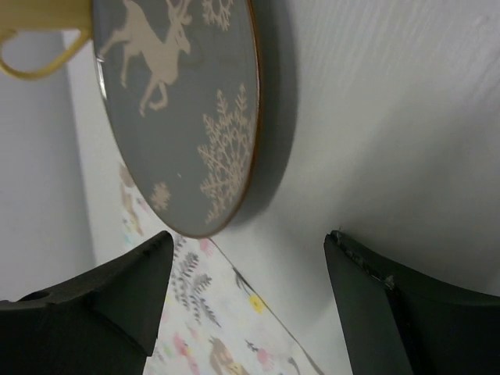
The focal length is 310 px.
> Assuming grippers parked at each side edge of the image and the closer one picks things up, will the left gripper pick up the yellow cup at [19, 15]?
yes
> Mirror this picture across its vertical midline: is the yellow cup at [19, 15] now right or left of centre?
right
